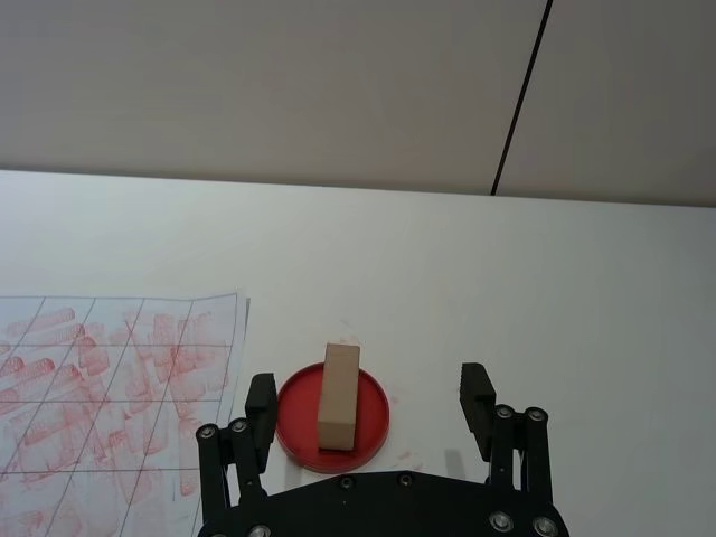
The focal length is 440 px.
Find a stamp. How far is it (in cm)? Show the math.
Location: (338, 394)
Edge pixels: (322, 395), (357, 398)
Size in pixels = √((357 − 322)² + (398 − 395)²) = 35 px
True size ≈ 1.8 cm
Depth = focal length × true size ÷ size in pixels = 440 × 1.8 ÷ 35 = 22.6 cm
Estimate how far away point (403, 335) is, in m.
0.29
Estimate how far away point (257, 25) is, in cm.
31.7
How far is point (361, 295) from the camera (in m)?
0.32
